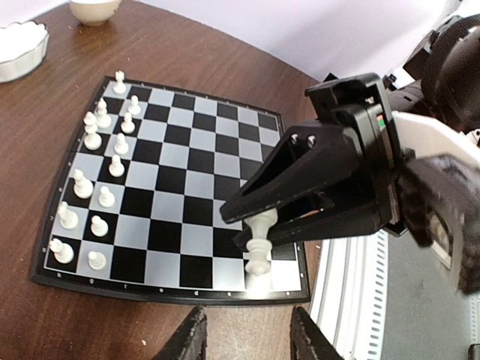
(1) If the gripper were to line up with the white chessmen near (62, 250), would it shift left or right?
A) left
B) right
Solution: A
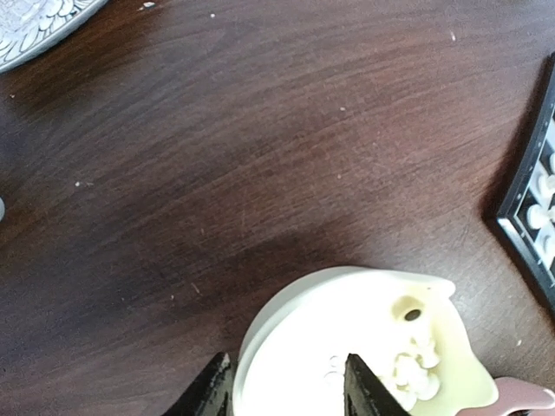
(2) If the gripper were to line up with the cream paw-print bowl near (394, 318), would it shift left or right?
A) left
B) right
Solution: B
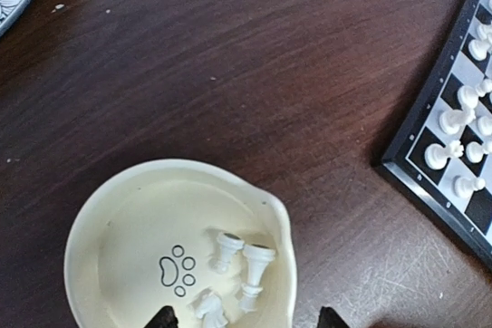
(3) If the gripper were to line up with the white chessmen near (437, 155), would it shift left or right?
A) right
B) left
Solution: A
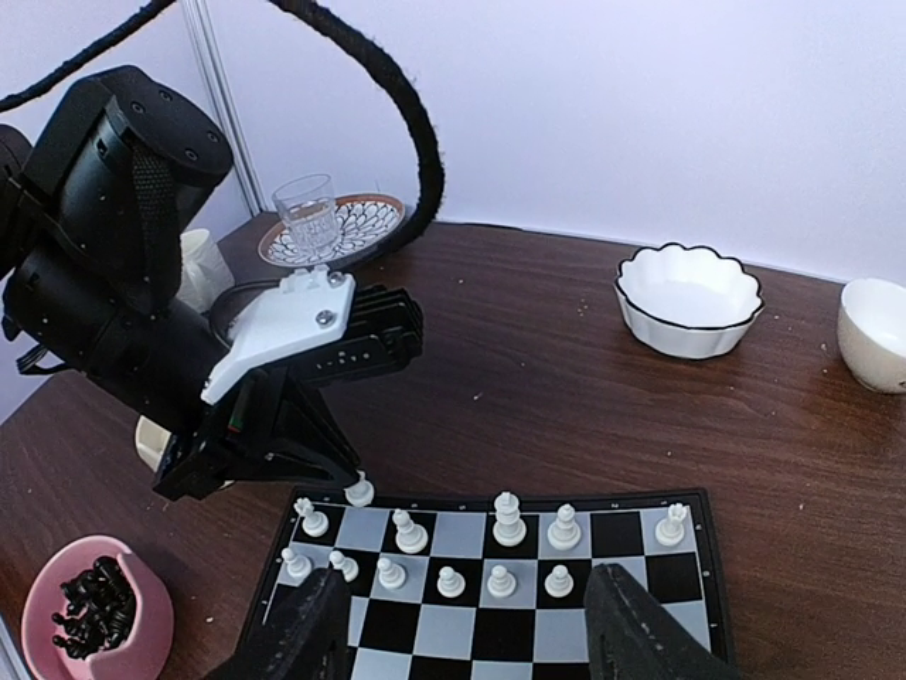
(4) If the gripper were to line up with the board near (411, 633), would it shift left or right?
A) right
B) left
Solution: B
